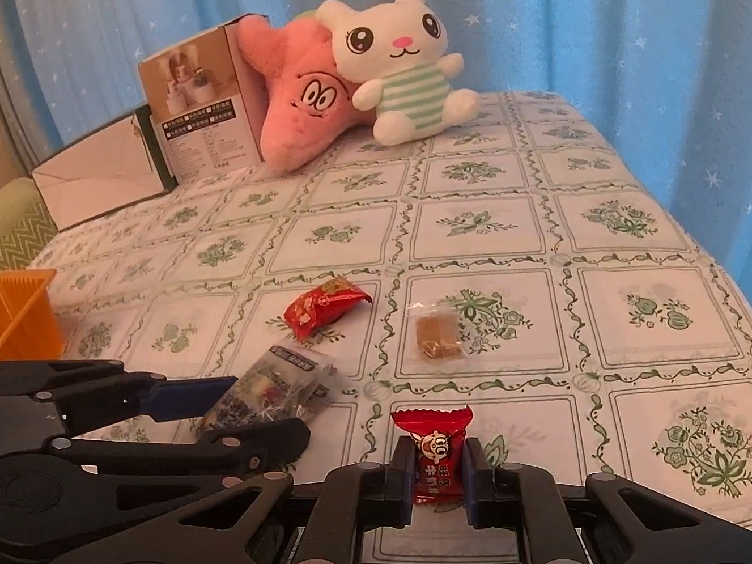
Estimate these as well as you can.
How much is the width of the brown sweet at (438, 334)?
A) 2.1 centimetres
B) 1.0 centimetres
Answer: A
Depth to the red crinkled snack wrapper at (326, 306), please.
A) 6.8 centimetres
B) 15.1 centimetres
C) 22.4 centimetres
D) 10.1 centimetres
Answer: C
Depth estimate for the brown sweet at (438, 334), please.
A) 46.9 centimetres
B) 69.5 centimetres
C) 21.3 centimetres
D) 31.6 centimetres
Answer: C
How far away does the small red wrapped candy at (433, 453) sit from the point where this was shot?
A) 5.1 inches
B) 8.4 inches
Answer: A
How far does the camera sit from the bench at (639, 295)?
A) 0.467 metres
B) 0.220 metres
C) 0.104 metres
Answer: B
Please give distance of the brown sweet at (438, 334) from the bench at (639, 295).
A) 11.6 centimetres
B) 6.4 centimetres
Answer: A
